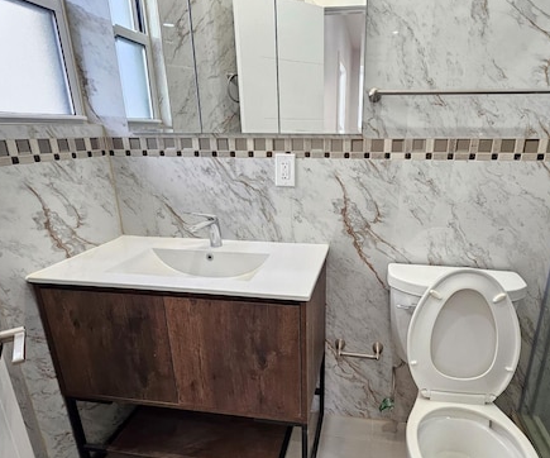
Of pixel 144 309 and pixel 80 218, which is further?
pixel 80 218

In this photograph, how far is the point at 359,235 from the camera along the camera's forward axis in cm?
142

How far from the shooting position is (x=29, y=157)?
1.29 metres

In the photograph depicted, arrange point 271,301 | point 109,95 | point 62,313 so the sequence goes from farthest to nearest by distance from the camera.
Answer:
point 109,95 > point 62,313 > point 271,301

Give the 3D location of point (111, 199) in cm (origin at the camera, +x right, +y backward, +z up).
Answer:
(-69, -166, 12)

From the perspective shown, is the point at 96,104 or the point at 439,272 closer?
the point at 439,272

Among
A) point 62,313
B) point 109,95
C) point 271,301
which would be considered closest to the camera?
point 271,301

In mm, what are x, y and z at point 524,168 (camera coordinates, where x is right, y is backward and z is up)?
(920, -1188, 220)

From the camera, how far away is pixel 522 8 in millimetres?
1092

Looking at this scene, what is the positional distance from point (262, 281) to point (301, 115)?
65cm

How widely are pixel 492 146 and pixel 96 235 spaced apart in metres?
1.59

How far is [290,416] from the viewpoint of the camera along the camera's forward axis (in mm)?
1175

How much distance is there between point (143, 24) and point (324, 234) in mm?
1096

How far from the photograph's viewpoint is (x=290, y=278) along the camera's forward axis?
1163mm

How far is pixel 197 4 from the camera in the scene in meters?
1.41

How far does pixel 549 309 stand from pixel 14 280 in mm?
1913

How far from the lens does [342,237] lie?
1.44 m

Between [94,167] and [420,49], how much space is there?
1.33 meters

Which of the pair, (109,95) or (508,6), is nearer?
(508,6)

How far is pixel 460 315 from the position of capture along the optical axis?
3.76 ft

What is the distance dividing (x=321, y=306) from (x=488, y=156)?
86 cm

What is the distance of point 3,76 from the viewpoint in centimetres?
132

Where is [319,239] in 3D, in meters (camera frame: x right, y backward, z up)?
(0.20, -1.47, -0.05)
